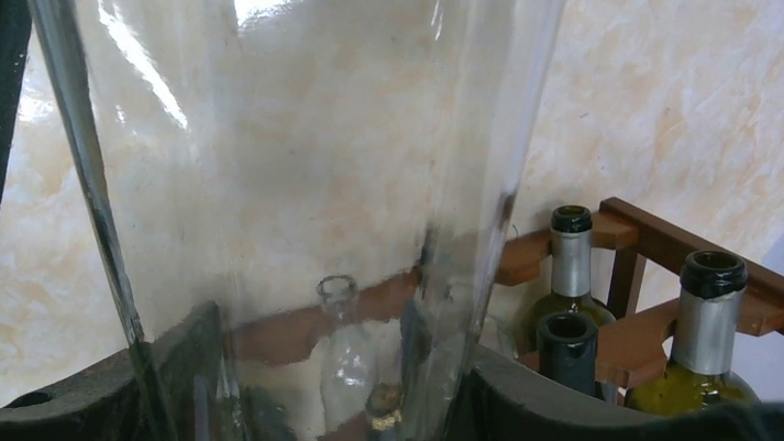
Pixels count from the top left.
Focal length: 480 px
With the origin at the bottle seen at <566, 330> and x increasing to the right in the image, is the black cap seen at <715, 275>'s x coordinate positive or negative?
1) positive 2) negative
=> 1
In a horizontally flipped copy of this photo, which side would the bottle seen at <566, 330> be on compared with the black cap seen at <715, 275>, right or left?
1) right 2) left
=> 1
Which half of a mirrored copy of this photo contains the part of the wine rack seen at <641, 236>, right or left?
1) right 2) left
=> 2
